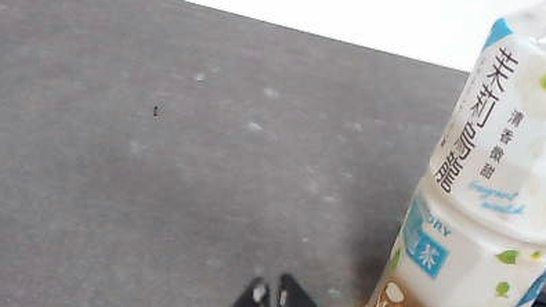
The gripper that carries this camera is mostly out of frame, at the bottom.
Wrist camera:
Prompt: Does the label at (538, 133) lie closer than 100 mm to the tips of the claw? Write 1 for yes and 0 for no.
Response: 0

